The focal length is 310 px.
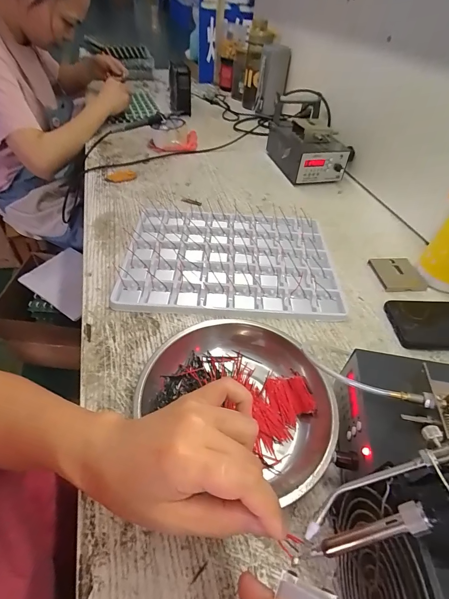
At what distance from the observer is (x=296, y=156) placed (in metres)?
0.64

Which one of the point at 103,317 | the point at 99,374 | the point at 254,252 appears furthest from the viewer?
the point at 254,252

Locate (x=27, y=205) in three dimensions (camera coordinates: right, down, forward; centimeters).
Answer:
(-56.2, -26.8, 89.7)

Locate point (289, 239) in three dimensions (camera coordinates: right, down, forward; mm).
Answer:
(108, -99, 520)

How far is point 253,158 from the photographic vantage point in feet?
2.50

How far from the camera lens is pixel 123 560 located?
239mm

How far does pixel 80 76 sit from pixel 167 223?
82.5cm

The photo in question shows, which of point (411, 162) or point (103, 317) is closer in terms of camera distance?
point (103, 317)

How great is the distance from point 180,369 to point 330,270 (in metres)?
0.27

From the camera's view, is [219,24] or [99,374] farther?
[219,24]

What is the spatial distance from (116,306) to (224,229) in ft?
0.74

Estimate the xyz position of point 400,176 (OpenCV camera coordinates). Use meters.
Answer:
(0.358, -0.250, 0.642)

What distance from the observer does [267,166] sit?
74.5 centimetres

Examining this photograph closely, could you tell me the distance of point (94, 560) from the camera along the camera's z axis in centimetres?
23.9

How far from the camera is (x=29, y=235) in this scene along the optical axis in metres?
0.96

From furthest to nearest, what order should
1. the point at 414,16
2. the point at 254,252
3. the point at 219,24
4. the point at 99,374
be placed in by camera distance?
the point at 219,24
the point at 414,16
the point at 254,252
the point at 99,374

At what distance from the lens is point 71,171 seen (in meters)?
0.93

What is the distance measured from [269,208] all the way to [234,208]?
73 millimetres

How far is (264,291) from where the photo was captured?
43.9 centimetres

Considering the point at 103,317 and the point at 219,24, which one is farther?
the point at 219,24

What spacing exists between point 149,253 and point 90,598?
1.281 ft

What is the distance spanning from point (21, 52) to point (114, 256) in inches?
26.43

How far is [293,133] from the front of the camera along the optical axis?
685 mm
